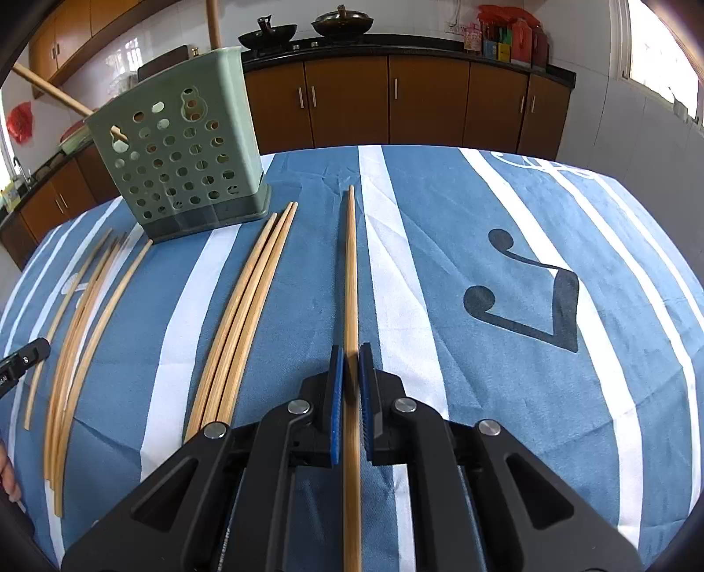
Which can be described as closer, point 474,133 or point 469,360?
point 469,360

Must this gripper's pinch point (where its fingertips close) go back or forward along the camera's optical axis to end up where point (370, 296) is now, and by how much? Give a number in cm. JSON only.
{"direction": "forward", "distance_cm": 2.7}

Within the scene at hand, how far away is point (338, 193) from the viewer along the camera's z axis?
232 millimetres

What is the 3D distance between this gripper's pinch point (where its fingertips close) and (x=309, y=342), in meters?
0.026

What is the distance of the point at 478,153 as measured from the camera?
299 mm

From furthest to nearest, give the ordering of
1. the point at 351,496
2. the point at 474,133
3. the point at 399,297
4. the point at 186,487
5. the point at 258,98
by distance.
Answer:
the point at 474,133 > the point at 258,98 > the point at 399,297 > the point at 351,496 > the point at 186,487

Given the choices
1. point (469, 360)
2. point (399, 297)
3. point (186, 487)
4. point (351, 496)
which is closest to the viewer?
point (186, 487)

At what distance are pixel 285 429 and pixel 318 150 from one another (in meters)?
0.312

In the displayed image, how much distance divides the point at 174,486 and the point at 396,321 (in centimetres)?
12.7

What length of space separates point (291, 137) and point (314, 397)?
53.39 inches

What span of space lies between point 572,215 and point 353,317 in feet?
0.856

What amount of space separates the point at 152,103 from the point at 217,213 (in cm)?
11.2

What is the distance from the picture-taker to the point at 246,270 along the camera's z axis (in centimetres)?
16.8

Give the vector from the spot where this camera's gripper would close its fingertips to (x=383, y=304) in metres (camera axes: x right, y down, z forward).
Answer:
(0.017, -0.026, 0.024)

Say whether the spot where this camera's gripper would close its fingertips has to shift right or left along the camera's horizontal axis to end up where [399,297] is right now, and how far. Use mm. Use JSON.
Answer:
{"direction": "right", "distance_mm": 26}

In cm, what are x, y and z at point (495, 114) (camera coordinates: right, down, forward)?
(77.1, -92.1, 109.7)

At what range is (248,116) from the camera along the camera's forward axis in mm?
172

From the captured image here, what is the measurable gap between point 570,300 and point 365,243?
154 mm

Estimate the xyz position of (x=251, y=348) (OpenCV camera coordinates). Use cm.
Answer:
(-5.4, 3.4, 13.8)

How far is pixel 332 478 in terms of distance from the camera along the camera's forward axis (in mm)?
94

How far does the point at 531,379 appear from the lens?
0.375 ft

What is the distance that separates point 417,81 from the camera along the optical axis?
986 millimetres

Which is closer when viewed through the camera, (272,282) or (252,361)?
(252,361)

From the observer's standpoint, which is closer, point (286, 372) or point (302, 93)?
point (286, 372)

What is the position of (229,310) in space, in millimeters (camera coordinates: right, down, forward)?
(-72, 15, 148)

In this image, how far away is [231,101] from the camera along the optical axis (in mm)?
137

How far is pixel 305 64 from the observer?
0.894 metres
